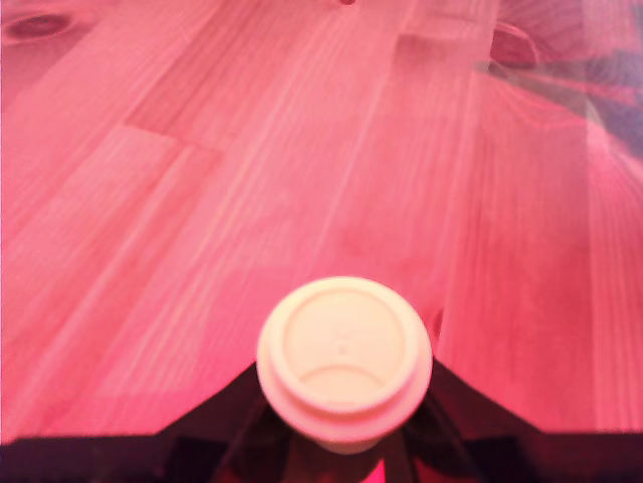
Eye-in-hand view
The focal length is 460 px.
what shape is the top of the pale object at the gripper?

Round, like a disc.

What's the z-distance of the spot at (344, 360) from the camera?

0.087 m

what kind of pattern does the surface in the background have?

It has wood grain running in long streaks, with a few dark knots.

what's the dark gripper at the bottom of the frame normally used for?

It's used to grasp and hold objects so they can be picked up and moved.

